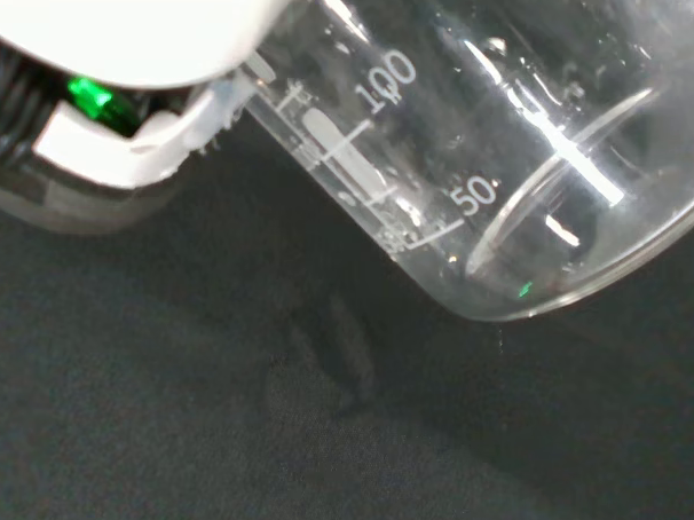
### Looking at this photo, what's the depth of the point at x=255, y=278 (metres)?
0.263 metres

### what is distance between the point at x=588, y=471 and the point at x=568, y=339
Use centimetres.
5.1 centimetres

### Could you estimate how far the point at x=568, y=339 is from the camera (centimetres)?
26.9 centimetres

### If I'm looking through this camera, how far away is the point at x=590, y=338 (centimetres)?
26.9 centimetres

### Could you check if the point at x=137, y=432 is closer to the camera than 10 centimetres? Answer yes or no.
no

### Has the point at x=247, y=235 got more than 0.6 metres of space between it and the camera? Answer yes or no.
no

